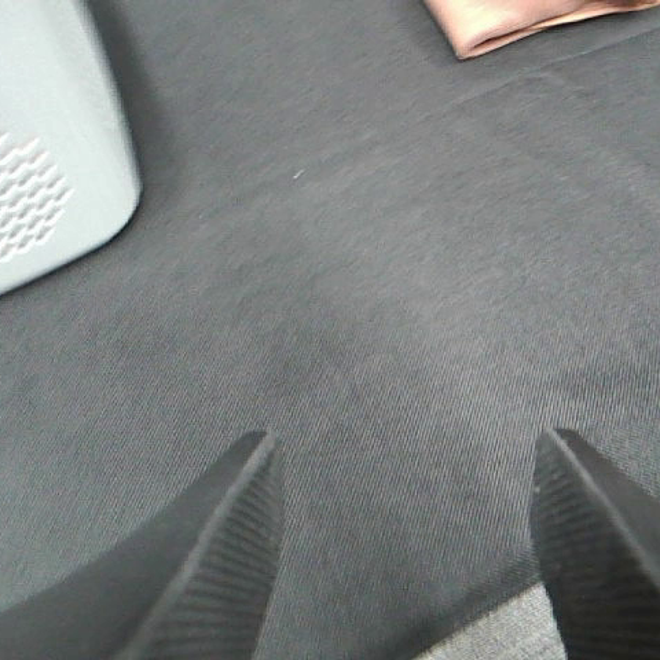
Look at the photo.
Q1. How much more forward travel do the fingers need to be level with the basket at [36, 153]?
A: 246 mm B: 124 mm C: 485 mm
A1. A

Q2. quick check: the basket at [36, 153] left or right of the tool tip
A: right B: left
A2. B

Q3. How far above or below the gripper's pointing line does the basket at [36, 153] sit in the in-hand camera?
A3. 20 mm up

